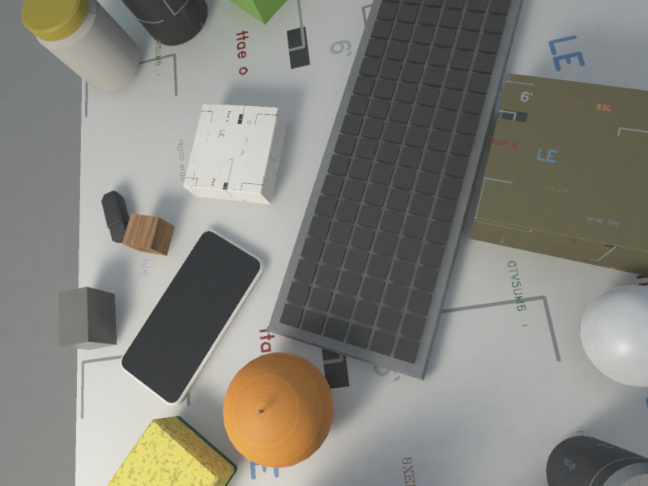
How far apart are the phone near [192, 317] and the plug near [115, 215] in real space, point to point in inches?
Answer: 4.9
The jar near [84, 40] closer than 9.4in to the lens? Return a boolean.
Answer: False
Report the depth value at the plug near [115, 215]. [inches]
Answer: 18.9
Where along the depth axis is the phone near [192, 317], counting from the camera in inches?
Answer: 17.6
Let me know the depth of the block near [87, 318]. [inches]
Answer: 17.1
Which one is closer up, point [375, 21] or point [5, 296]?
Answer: point [375, 21]
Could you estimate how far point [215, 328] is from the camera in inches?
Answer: 17.4
